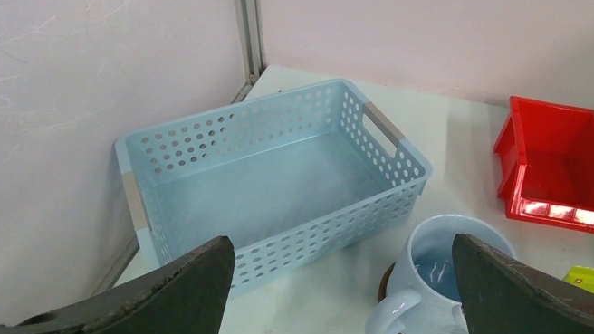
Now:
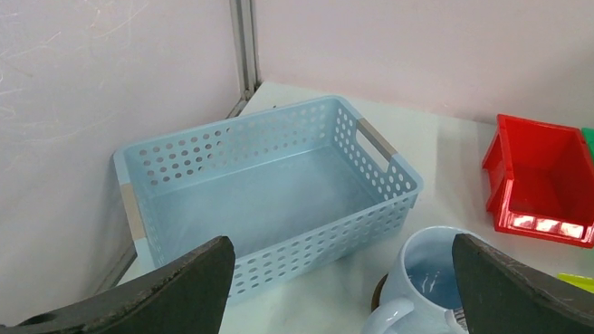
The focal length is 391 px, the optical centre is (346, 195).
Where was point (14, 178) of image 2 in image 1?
[13, 168]
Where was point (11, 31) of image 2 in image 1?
[1, 15]
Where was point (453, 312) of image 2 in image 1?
[459, 306]
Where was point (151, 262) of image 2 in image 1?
[154, 254]
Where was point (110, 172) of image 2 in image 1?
[112, 160]
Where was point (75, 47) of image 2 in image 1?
[71, 32]
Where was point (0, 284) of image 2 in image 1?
[4, 275]
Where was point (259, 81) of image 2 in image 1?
[264, 65]
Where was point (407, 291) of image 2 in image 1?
[413, 282]
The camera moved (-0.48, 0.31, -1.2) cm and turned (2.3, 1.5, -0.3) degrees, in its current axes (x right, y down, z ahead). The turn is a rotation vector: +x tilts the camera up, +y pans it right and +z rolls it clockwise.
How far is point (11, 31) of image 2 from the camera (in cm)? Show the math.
In image 1: (1, 15)
Lens distortion: small
Without the rotation = (1, 15) rotated by (-2.3, -1.5, 0.3) degrees = (-10, 28)
Shift in x = -10 - 11 = -21 px
Pixels from centre = -10 - 346 = -356 px
Depth = (focal length * move right - pixels from centre * move ahead) / shift = (391 * (-0.48) - (-356) * (-1.2)) / (-21) = (-187.68 - 427.2) / (-21) = -614.88 / (-21) = 29.3 cm
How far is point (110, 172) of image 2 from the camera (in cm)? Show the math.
In image 1: (112, 160)
Lens distortion: small
Without the rotation = (112, 160) rotated by (-2.3, -1.5, 0.3) degrees = (99, 174)
Shift in x = 99 - 110 = -11 px
Pixels from centre = 99 - 346 = -247 px
Depth = (focal length * move right - pixels from centre * move ahead) / shift = (391 * (-0.48) - (-247) * (-1.2)) / (-11) = (-187.68 - 296.4) / (-11) = -484.08 / (-11) = 44.0 cm
